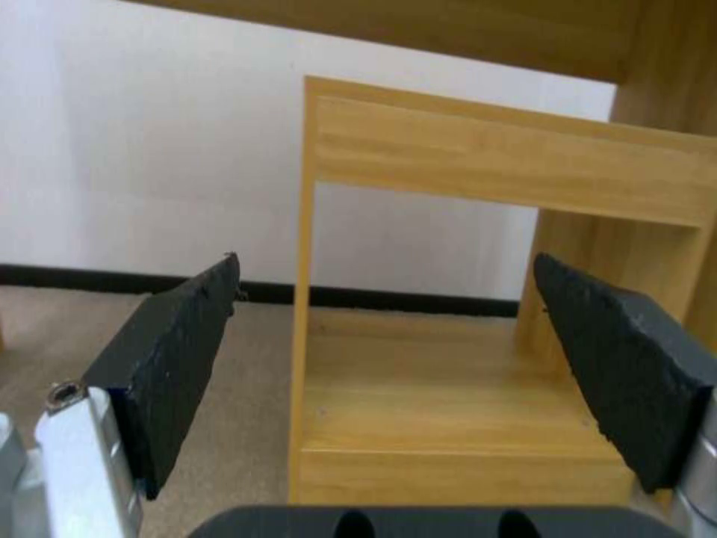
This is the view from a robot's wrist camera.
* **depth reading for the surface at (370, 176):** 15 inches
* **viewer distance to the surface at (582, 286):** 4 inches
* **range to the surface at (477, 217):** 40 inches
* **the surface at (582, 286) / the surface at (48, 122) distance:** 46 inches
